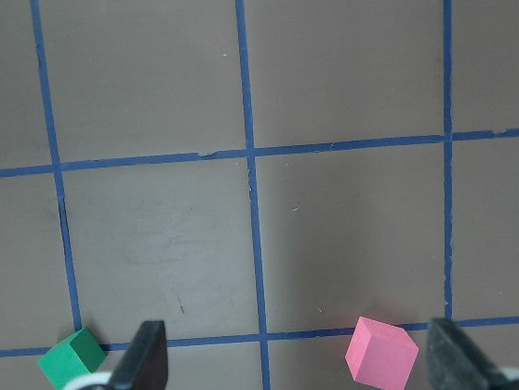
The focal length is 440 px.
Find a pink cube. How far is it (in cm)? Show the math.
Location: (382, 353)
Endpoints: (350, 345), (412, 366)
Apparent size = sqrt((412 - 350)**2 + (366 - 345)**2) = 65 px
Actual size ~ 7.9 cm
Depth = focal length * actual size / apparent size = 440 * 7.9 / 65 = 53.5 cm
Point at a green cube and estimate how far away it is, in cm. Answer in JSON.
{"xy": [76, 356], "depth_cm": 51.7}
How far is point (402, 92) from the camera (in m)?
0.514
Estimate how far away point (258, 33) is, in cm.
50.5
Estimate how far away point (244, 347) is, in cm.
56.7
